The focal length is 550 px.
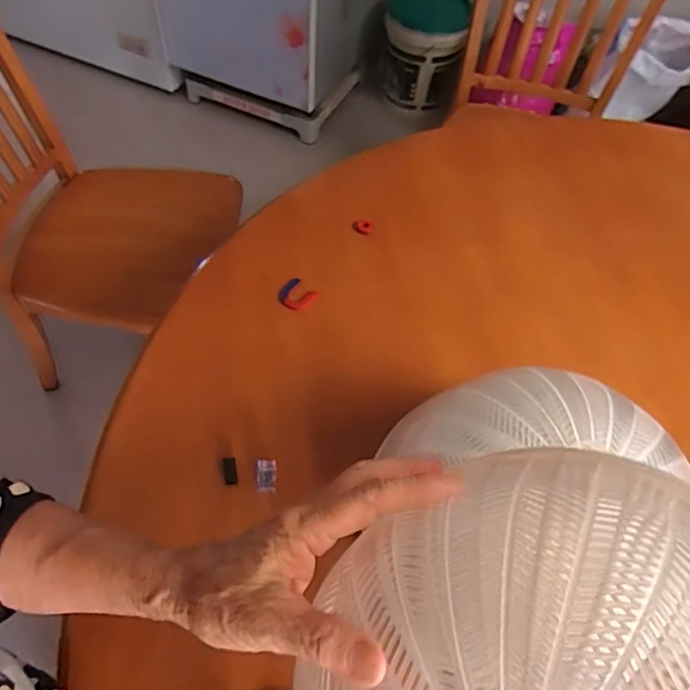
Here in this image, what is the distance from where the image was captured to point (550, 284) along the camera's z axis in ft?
2.276

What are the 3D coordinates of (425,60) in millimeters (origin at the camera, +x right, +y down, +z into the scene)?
(273, -976, 1877)

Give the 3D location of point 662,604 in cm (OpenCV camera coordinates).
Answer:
(11.8, 9.6, 21.4)

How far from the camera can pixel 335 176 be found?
0.768m

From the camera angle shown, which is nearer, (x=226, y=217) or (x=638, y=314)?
(x=638, y=314)

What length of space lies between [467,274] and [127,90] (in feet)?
6.208

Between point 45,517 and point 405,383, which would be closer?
point 45,517

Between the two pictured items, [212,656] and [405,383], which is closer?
[212,656]

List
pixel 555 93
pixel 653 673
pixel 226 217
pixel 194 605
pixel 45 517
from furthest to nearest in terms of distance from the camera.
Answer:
pixel 555 93
pixel 226 217
pixel 45 517
pixel 194 605
pixel 653 673

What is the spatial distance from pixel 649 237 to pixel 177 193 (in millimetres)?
898

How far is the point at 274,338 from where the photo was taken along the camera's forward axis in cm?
64.3

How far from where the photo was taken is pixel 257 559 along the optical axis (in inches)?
10.33

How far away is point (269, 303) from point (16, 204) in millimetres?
761

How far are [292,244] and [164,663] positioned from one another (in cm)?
46.7

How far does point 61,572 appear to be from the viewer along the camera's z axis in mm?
296

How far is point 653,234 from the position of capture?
2.514 feet

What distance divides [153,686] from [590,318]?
60.3 cm

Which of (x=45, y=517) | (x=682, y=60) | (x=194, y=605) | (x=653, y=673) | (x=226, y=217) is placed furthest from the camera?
(x=682, y=60)

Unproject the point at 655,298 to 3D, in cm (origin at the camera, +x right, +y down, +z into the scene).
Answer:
(38.8, -6.0, 71.1)

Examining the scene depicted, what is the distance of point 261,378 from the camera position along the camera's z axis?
0.619 metres

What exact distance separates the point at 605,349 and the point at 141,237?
0.871 m

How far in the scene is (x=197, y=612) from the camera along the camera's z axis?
0.256m

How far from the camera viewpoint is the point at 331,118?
1.967 meters
